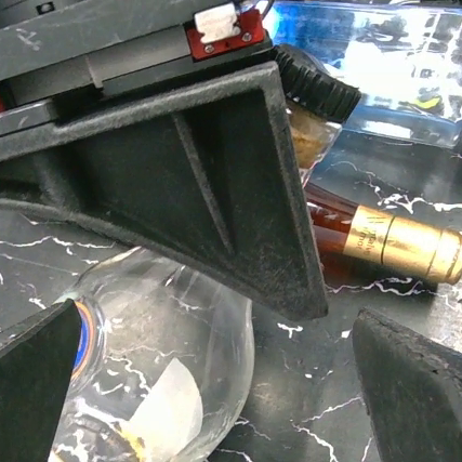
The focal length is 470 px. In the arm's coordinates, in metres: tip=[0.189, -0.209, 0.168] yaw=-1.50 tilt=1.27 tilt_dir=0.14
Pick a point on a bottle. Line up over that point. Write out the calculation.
Bottle: pixel (360, 232)
Where the gripper would land: (272, 381)
Error right in the picture ~ 0.058 m
Error up in the picture ~ 0.070 m
Picture right, in the arm's axes = (cos(yaw), sin(yaw)) = (cos(-1.50), sin(-1.50)) = (0.071, -0.997)
Picture up, in the arm's axes = (-sin(yaw), cos(yaw)) = (0.997, 0.071)
Move = error right * picture right + error up * picture up = 0.058 * (0.071, -0.997) + 0.070 * (0.997, 0.071) = (0.074, -0.053) m
New position = tip + move = (0.189, -0.209) + (0.074, -0.053) = (0.263, -0.262) m
Distance to move = sqrt(0.074**2 + (-0.053)**2) = 0.091 m
Lined up already (within 0.02 m)? 0.091 >= 0.02, so no
